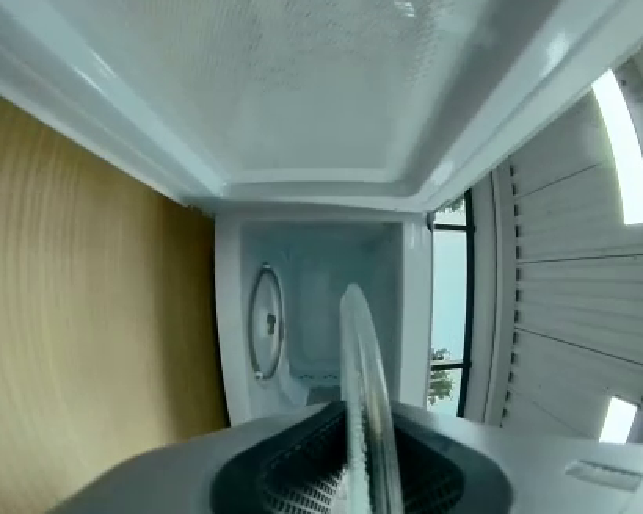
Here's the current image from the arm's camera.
point (424,300) camera range - 0.238 m
greater camera distance (point (300,480), the plate near (367,409)) - The plate near (367,409)
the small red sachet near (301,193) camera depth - No small red sachet visible
